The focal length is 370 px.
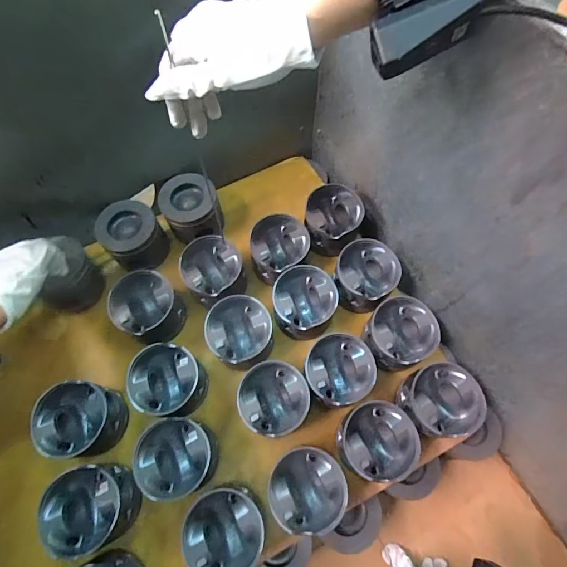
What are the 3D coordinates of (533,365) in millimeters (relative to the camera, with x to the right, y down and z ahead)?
(281, 91, 413)

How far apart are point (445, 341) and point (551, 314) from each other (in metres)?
0.20

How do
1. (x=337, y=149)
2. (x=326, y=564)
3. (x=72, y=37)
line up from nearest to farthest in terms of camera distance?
(x=72, y=37)
(x=326, y=564)
(x=337, y=149)

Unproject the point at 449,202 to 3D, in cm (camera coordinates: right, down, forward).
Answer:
(19.2, -9.4, 42.5)

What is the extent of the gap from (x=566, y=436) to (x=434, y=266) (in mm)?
245

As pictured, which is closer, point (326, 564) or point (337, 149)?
point (326, 564)

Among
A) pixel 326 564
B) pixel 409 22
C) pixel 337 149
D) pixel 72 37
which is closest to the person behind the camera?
pixel 409 22

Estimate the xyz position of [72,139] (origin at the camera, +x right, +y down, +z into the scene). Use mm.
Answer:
(-311, -212, 543)

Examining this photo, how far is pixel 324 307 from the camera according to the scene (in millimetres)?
518

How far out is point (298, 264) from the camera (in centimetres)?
52.5

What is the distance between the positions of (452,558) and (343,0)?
675 mm

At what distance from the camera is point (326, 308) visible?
0.52m

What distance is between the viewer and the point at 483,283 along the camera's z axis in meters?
0.43

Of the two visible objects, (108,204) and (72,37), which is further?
(108,204)

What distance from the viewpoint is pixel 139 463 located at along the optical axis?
0.44 metres

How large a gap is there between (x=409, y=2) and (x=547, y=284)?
272 millimetres

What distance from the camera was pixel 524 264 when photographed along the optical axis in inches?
14.36

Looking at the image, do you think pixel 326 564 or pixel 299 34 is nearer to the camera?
pixel 299 34

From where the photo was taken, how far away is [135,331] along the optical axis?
19.68 inches

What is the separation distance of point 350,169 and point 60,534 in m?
0.62

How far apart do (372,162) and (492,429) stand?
410mm

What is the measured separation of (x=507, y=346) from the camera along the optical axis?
17.31 inches

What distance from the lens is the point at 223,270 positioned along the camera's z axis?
1.856 feet
